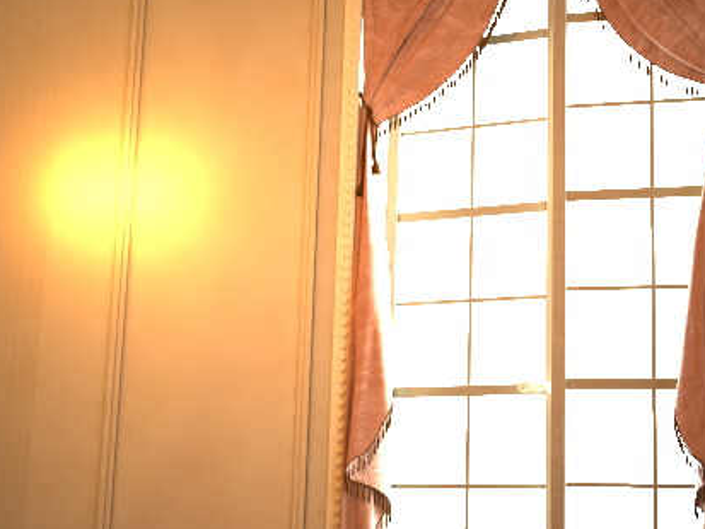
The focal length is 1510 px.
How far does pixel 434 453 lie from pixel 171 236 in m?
1.17

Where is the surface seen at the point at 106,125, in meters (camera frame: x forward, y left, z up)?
(5.35, 0.87, 0.49)

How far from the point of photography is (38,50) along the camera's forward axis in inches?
212

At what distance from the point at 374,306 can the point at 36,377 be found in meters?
1.19

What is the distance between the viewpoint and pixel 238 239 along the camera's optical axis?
17.1ft

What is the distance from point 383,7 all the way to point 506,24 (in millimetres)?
442

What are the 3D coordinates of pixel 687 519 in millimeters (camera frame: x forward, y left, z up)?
(4671, -1033, -787)

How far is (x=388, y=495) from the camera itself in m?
4.92

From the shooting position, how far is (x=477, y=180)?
5271 millimetres

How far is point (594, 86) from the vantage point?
5038 millimetres

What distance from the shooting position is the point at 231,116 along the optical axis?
17.5 ft

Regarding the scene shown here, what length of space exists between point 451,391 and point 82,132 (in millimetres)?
1581

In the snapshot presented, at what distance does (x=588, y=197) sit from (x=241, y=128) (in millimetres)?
1241

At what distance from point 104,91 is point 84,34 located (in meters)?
0.22

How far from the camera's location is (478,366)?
5131mm

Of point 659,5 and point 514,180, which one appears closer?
point 659,5

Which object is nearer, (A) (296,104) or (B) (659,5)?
(B) (659,5)

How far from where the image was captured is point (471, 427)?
5.10 meters

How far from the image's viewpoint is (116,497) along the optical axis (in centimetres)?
509

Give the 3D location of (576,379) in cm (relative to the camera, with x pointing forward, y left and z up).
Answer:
(485, -72, -37)

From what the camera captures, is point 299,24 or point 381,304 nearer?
point 381,304
